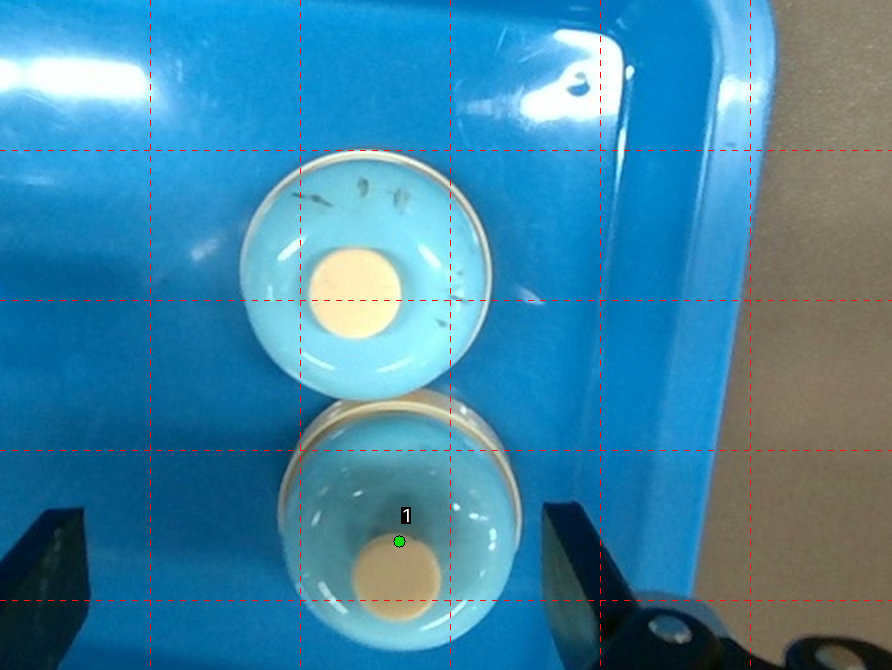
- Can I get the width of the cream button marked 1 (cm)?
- A grasp on the cream button marked 1 requires a jaw opening of about 2.0 centimetres.
